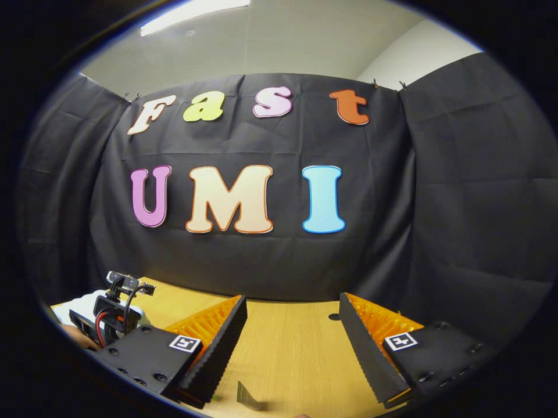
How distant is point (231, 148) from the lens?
0.760m

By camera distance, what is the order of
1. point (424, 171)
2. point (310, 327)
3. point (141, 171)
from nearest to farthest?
point (310, 327) < point (424, 171) < point (141, 171)

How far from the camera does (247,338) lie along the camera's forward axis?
1.438ft

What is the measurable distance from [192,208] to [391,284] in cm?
98.7

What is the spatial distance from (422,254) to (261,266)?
72.0 cm

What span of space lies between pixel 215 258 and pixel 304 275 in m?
0.374

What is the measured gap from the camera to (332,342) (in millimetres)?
412

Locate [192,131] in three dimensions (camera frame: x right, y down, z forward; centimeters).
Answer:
(-43.5, -43.4, 77.6)

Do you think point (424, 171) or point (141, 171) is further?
point (141, 171)

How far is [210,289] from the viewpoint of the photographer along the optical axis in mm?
713

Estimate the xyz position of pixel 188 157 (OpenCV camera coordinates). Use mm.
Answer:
(-417, -267, 751)

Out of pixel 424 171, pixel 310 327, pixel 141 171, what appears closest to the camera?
pixel 310 327

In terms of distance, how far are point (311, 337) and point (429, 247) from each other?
25.10 inches

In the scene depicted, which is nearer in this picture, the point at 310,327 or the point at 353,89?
the point at 310,327

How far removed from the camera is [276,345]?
413mm

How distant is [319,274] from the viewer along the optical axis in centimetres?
69.7

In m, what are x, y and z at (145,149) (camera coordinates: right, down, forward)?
(-0.735, -0.368, 0.764)

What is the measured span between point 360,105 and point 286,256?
3.127ft

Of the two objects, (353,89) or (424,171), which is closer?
(424,171)

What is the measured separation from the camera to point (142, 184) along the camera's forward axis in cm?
73.2

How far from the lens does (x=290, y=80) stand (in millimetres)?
816

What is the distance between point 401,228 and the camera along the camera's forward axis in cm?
71.4

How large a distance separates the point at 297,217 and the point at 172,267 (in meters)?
0.627
